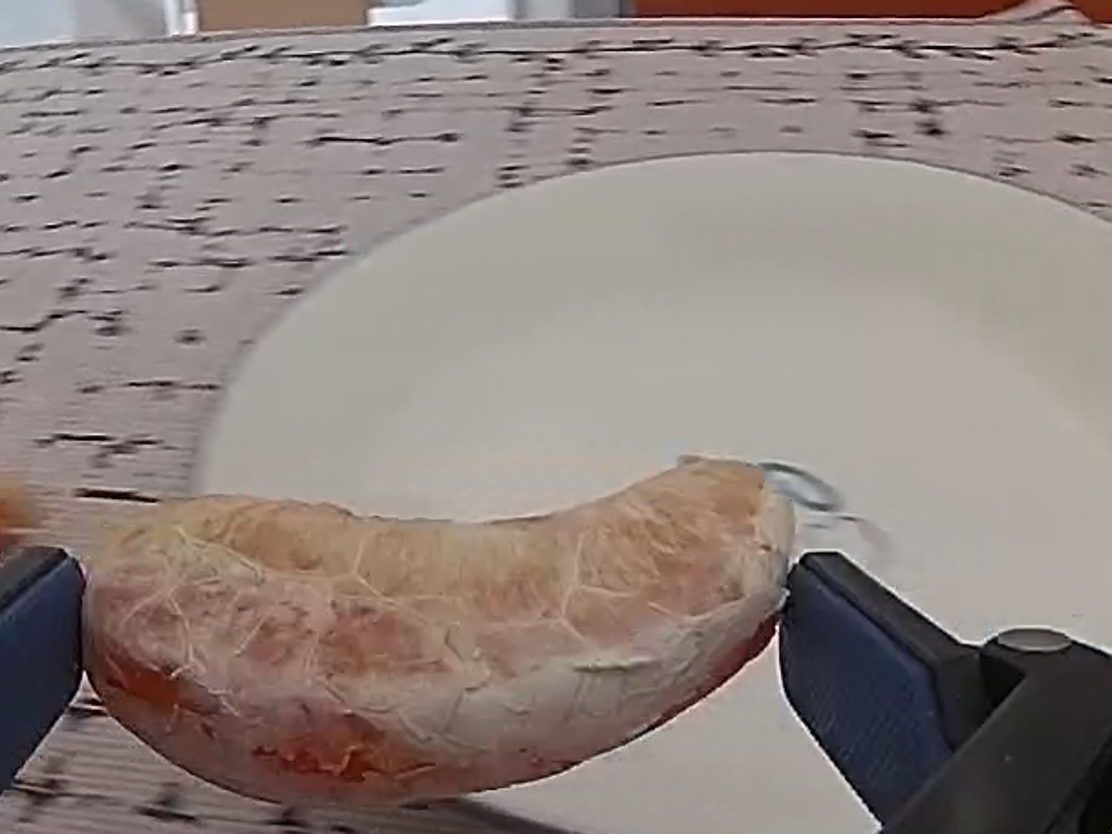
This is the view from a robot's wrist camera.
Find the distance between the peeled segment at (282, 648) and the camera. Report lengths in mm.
~118 millimeters
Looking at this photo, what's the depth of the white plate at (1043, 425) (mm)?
~256 millimeters
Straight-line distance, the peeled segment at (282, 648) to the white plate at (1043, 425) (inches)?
~8 inches
